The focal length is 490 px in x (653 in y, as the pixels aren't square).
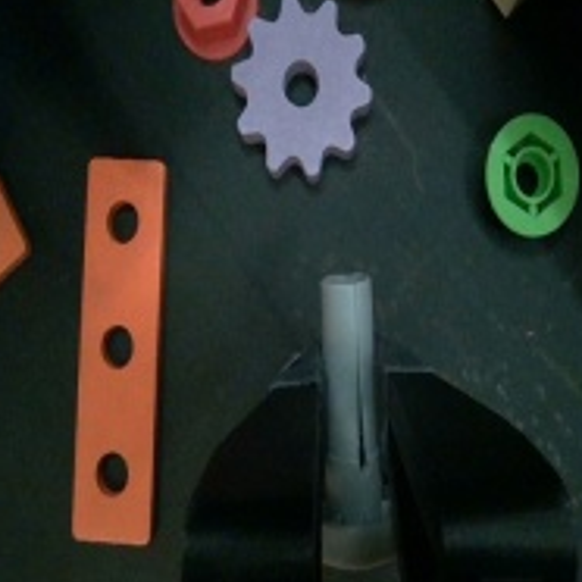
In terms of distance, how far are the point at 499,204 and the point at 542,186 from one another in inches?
0.78

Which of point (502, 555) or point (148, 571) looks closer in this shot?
point (502, 555)

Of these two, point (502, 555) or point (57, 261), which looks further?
point (57, 261)

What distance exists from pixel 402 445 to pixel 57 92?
18.1cm

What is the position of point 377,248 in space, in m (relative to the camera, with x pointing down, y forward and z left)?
(-0.012, 0.191, -0.034)

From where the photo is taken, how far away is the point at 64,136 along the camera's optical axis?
20.5 cm

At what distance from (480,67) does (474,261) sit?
58mm

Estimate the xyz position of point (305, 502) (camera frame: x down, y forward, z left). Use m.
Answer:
(0.024, 0.075, -0.002)

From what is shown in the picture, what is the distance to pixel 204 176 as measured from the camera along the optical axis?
19.9 centimetres

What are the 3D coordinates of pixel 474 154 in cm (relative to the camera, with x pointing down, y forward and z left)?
(-4.0, 19.0, -7.2)

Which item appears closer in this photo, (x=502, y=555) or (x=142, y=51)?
(x=502, y=555)

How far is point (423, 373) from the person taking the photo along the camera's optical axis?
11.2cm

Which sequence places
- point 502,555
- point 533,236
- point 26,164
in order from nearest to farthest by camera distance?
1. point 502,555
2. point 533,236
3. point 26,164

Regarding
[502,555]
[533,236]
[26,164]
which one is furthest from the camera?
[26,164]

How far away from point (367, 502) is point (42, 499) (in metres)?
0.142

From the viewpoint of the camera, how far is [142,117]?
0.203 metres

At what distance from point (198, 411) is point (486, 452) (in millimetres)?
133

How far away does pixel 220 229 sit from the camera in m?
0.197

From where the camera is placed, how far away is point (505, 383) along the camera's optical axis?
0.600 ft

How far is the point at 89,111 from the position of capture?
205 millimetres

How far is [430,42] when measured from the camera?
0.194 metres

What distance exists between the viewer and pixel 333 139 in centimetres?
18.7

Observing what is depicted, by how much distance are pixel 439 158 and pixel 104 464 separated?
0.520ft
